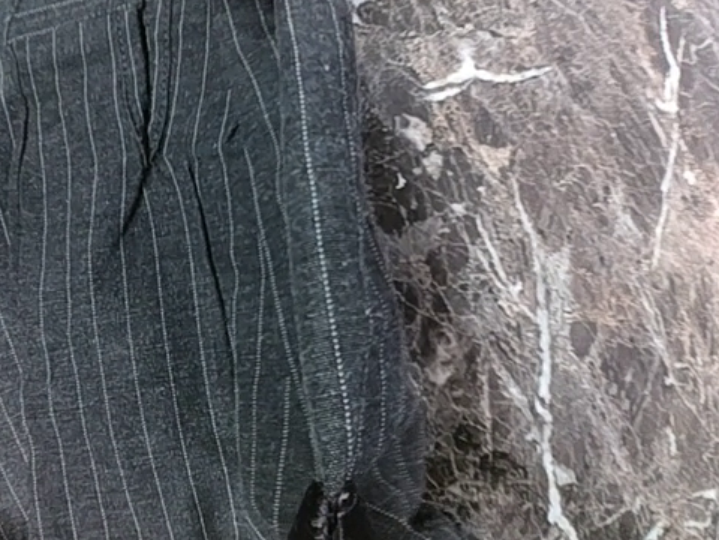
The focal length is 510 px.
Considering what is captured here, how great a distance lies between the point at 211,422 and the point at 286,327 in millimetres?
39

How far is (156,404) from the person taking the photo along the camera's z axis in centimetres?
15.2

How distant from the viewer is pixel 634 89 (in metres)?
0.23

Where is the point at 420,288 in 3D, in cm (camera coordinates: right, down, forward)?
(2.2, 0.7, 19.0)

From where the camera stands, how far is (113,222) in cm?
15.5

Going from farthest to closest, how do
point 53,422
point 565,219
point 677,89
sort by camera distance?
point 677,89
point 565,219
point 53,422

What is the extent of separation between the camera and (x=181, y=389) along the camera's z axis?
154 millimetres

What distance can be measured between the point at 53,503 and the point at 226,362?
81 mm

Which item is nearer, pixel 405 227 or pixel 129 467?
pixel 129 467

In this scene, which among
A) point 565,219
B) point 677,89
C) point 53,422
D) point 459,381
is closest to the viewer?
point 53,422

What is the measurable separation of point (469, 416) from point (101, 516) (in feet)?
0.45

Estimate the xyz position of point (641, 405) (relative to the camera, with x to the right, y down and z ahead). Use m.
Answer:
(0.131, 0.064, 0.209)

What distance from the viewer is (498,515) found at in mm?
186

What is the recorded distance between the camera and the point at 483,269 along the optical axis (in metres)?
0.20

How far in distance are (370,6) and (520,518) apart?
0.22 meters

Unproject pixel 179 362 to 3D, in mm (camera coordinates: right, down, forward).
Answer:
(-57, 30, 155)

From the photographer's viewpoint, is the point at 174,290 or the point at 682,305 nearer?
the point at 174,290

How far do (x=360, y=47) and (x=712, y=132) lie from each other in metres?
0.21

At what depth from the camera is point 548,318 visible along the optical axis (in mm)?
202

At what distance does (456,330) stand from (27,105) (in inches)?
7.12

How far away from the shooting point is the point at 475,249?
19.7 centimetres

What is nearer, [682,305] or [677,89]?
[682,305]

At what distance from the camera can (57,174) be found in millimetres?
154
